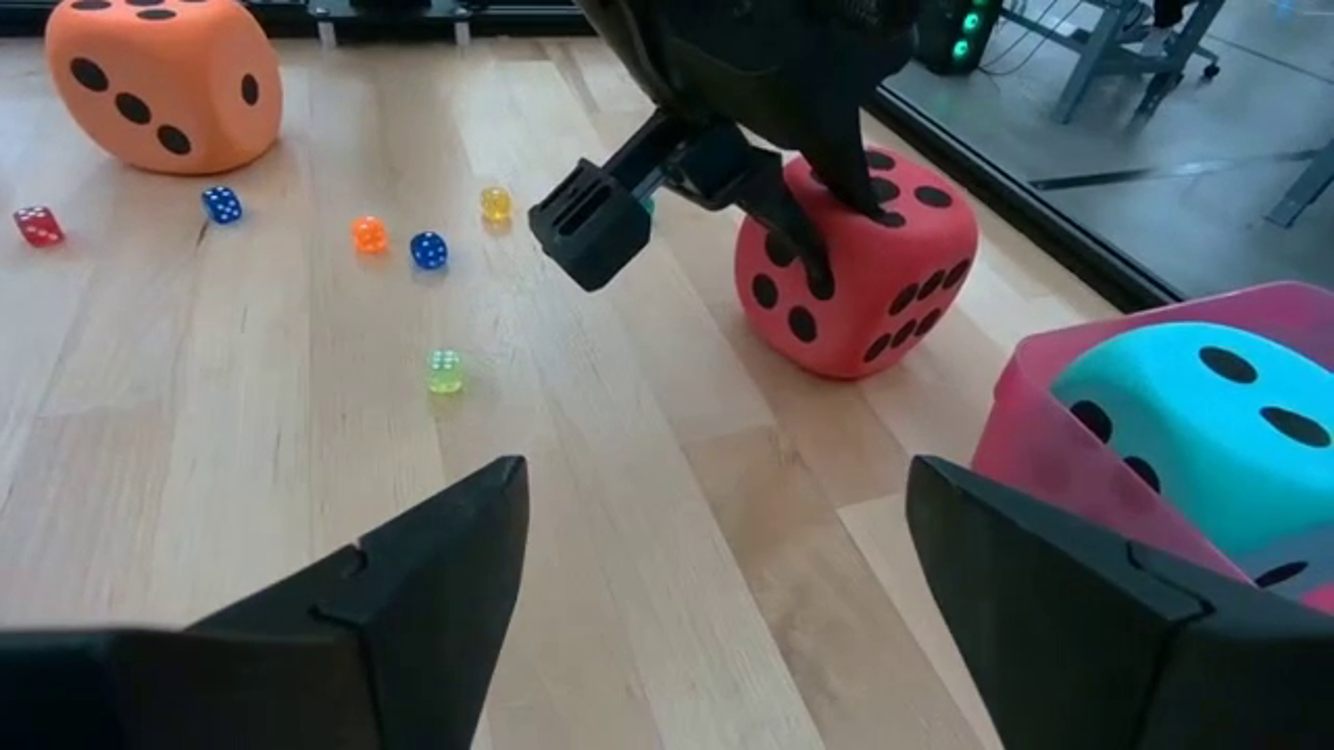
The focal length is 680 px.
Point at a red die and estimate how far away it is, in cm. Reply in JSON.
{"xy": [901, 253], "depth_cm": 26.5}
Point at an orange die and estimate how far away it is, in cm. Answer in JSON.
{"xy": [367, 228], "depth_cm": 34.7}
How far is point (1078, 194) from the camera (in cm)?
235.2
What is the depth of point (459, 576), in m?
0.077
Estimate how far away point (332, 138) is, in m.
0.434
